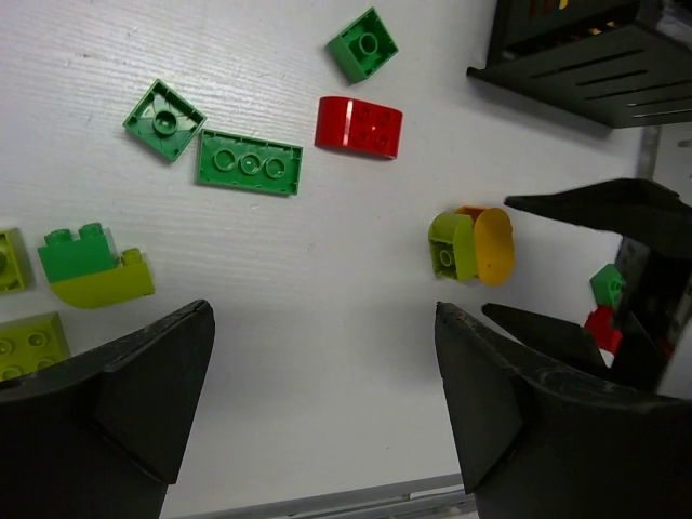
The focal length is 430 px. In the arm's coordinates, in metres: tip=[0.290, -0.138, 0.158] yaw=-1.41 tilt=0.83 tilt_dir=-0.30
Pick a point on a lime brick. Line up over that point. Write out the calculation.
Lime brick: pixel (32, 341)
Where the gripper would land: (233, 255)
Error right in the picture ~ -0.114 m
Error up in the picture ~ -0.038 m
Picture right, in the arm's axes = (cos(yaw), sin(yaw)) = (cos(-1.41), sin(-1.41)) = (0.160, -0.987)
Picture up, in the arm's axes = (-sin(yaw), cos(yaw)) = (0.987, 0.160)
Move = error right * picture right + error up * picture up = -0.114 * (0.160, -0.987) + (-0.038) * (0.987, 0.160) = (-0.056, 0.106) m
Target = tip + move = (0.290, -0.138) + (-0.056, 0.106) = (0.234, -0.032) m
Distance to move = sqrt((-0.056)**2 + 0.106**2) = 0.120 m
Lined up before the move (within 0.02 m)? 0.120 >= 0.02, so no
